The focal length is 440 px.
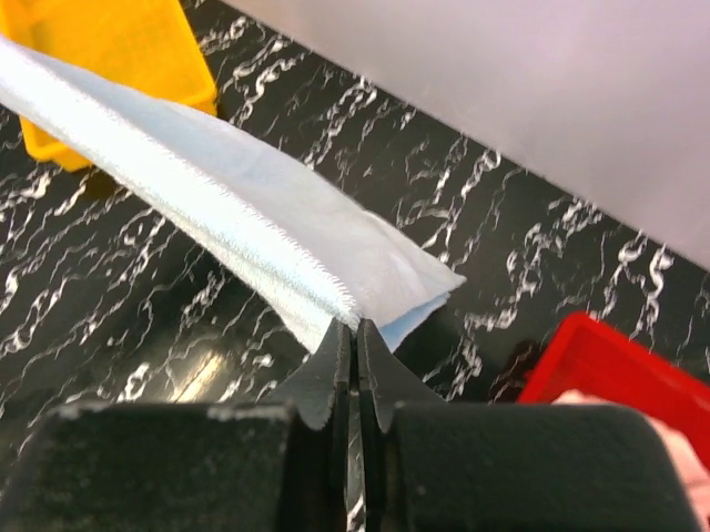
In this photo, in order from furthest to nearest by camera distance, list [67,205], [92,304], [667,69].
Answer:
[67,205] → [92,304] → [667,69]

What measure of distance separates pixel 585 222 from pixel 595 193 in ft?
0.127

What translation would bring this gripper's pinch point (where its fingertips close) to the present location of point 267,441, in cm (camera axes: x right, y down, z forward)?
(-0.5, -0.6, -11.6)

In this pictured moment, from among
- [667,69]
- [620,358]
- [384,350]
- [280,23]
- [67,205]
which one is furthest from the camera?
[280,23]

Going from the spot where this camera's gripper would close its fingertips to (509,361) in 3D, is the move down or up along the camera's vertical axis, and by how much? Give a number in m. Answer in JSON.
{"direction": "down", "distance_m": 0.088}

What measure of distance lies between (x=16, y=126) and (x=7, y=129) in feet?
0.040

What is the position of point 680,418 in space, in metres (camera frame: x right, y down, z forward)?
(0.346, 0.159, 0.462)

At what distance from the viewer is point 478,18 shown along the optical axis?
1.518 ft

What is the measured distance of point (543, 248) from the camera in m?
0.560

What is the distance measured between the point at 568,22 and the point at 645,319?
13.91 inches

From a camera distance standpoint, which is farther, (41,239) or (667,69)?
(41,239)

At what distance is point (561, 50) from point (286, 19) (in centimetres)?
41.6

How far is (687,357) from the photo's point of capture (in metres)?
0.512

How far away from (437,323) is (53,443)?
0.511 metres

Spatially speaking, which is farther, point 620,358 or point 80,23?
point 80,23

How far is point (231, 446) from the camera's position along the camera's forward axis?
0.105 feet

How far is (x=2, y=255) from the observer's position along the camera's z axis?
1.831 ft

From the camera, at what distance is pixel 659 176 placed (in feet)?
1.596

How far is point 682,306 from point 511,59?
36.8cm

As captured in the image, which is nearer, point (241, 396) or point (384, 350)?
point (384, 350)

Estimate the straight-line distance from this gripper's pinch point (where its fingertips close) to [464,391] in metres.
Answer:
0.390

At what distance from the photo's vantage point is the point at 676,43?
1.211 feet

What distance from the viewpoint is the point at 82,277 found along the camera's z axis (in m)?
0.548

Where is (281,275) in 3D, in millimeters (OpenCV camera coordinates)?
(-28, 2, 157)

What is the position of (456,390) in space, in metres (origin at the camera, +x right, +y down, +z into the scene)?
(0.112, 0.138, 0.500)

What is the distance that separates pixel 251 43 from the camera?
0.677m

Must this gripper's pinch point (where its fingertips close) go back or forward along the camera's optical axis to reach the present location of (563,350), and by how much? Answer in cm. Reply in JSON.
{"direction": "forward", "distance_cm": 28.9}
